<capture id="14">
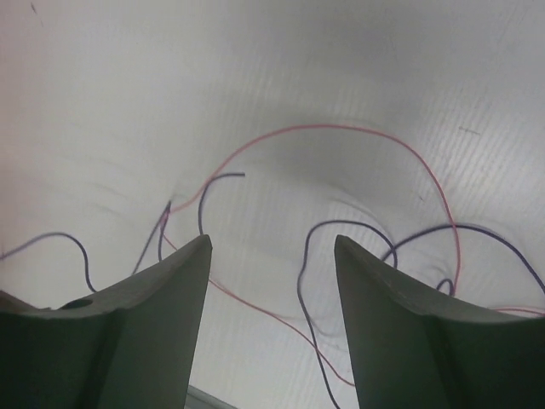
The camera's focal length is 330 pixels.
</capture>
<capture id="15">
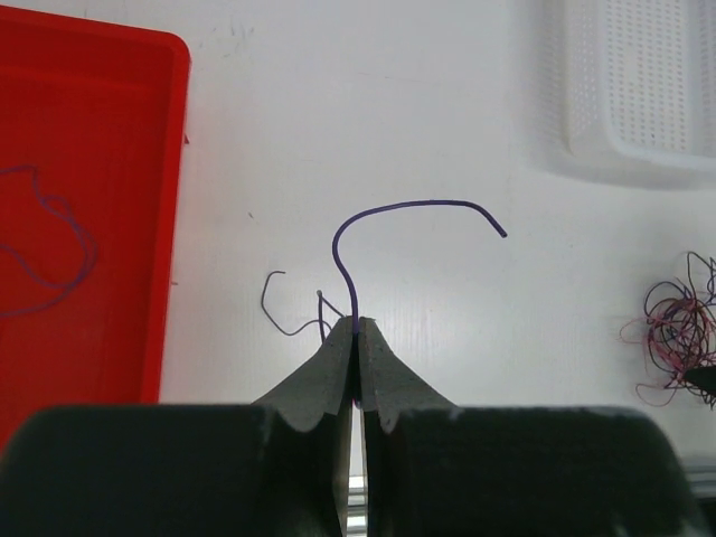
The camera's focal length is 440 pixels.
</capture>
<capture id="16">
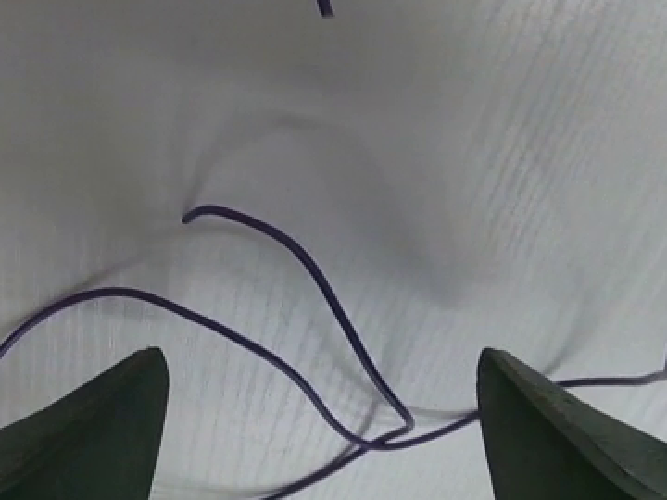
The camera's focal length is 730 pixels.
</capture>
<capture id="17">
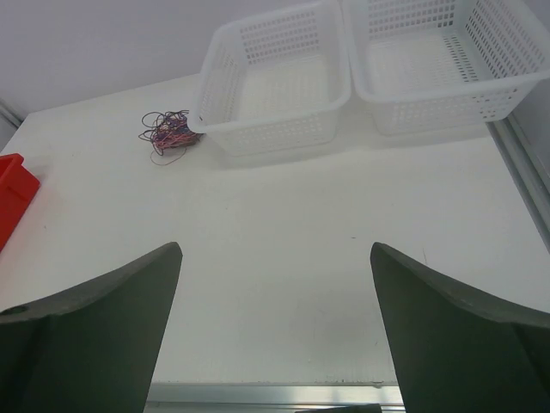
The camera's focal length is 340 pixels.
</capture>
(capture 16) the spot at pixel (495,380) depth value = 5.1 in
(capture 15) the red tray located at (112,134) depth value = 17.5 in
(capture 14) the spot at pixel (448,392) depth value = 2.3 in
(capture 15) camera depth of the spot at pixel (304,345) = 18.2 in
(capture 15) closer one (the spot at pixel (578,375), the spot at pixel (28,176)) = The spot at pixel (28,176)
